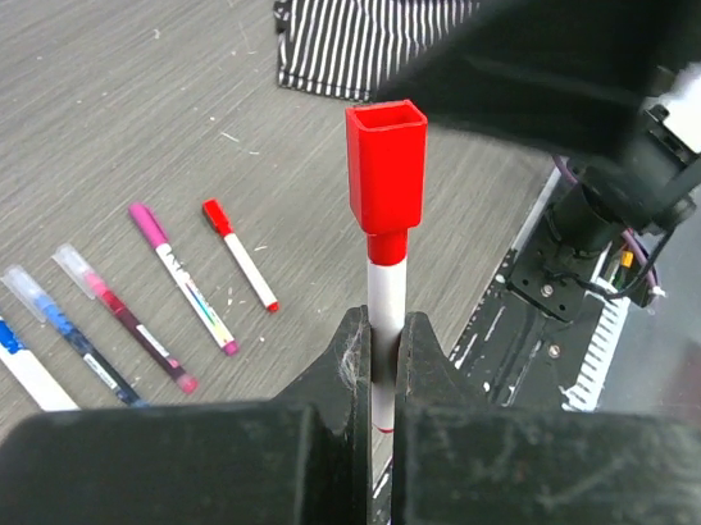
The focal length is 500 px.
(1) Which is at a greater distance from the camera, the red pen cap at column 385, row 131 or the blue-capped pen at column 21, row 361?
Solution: The blue-capped pen is farther.
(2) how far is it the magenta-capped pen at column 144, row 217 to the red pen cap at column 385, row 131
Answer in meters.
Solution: About 0.347 m apart.
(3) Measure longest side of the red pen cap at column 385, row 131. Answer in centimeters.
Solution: That's around 3.5 cm.
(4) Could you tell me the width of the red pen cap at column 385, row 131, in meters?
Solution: About 0.015 m.
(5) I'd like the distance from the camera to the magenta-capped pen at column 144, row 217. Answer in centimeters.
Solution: The depth is 38.1 cm.
